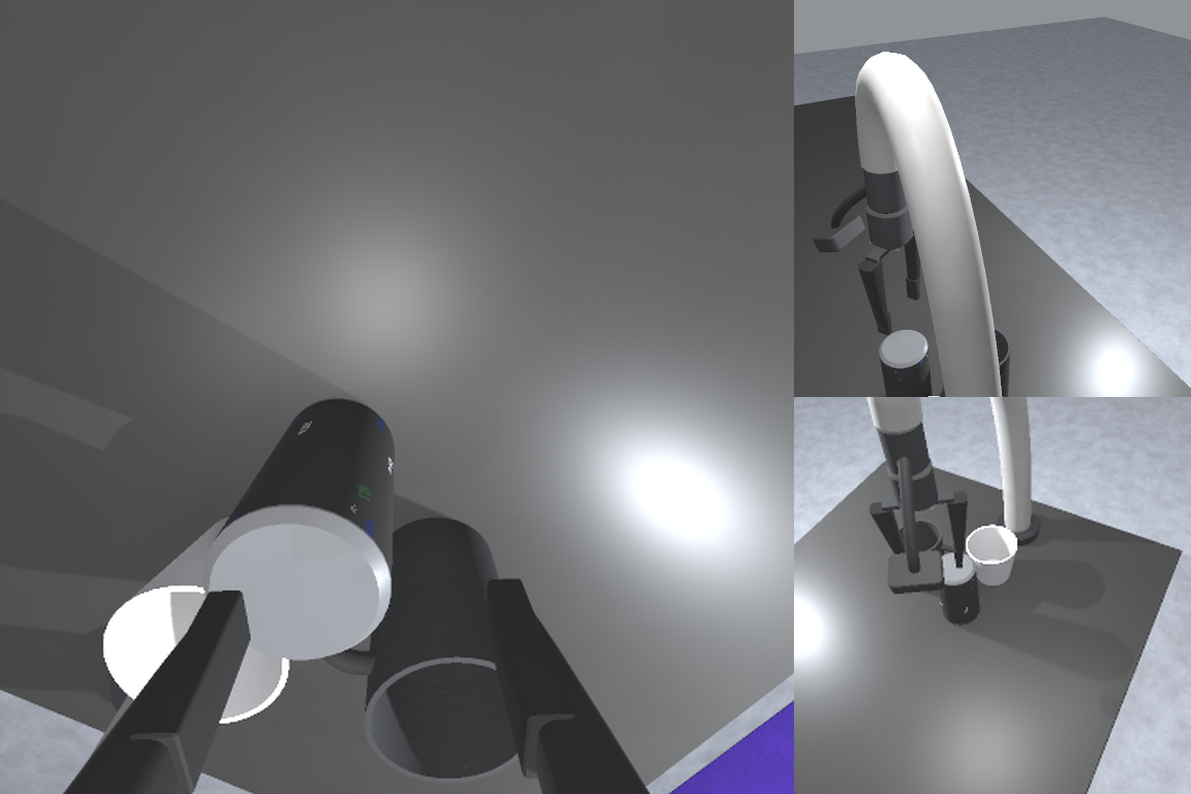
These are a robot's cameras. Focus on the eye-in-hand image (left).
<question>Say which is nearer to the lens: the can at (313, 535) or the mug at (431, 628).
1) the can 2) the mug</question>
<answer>1)</answer>
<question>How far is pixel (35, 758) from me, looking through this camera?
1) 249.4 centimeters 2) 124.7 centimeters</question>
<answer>2)</answer>
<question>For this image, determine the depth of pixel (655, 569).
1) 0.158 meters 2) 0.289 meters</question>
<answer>2)</answer>
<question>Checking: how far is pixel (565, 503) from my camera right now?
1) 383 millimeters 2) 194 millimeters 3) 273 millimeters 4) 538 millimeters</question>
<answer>3)</answer>
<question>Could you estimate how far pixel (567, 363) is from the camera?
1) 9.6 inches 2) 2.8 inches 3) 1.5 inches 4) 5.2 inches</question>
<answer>1)</answer>
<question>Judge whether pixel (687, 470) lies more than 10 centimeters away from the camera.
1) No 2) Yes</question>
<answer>2)</answer>
